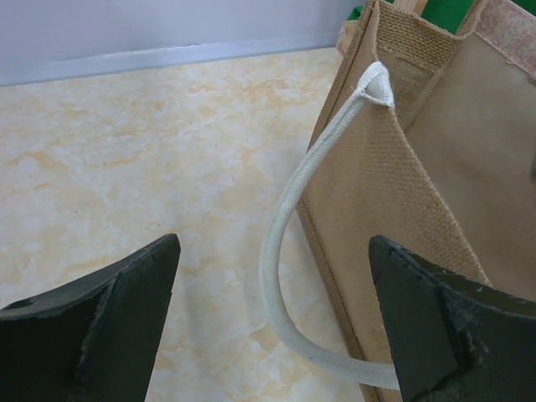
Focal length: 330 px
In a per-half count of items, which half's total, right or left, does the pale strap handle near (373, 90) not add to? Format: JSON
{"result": "left"}
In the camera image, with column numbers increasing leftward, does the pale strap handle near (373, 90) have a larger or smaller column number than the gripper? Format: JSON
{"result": "smaller"}
